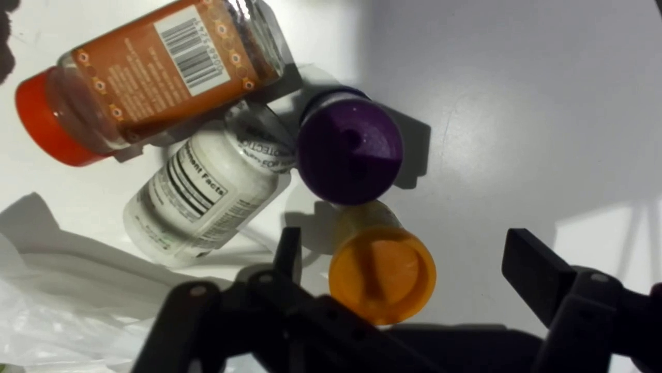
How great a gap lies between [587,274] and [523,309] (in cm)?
16.2

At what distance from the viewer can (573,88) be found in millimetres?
205

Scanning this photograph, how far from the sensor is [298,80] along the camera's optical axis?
196 millimetres

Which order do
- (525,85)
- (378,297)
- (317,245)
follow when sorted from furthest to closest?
(317,245) > (525,85) > (378,297)

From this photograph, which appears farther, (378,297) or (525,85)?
(525,85)

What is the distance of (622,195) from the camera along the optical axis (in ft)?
0.76

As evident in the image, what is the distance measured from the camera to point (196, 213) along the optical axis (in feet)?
0.55

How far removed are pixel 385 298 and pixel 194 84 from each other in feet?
0.41

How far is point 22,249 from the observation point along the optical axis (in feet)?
0.73

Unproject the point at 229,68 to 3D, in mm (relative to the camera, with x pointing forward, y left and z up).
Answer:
(151, 42, 48)

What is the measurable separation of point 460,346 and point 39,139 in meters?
0.17

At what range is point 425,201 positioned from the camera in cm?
22.6

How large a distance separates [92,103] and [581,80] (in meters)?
0.24

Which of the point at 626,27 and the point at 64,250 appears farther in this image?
the point at 64,250

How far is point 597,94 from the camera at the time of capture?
20.7 centimetres

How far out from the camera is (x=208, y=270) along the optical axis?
9.26 inches

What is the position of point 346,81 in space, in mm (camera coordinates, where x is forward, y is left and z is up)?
(197, -6, 56)

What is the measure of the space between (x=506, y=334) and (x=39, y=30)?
0.23 m

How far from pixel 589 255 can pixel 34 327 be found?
307 millimetres

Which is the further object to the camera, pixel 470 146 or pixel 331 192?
pixel 470 146

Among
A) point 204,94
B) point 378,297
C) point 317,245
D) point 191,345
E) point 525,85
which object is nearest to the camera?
point 191,345

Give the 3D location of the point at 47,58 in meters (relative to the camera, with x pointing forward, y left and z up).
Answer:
(0.186, 0.141, 0.064)

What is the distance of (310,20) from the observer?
0.19m
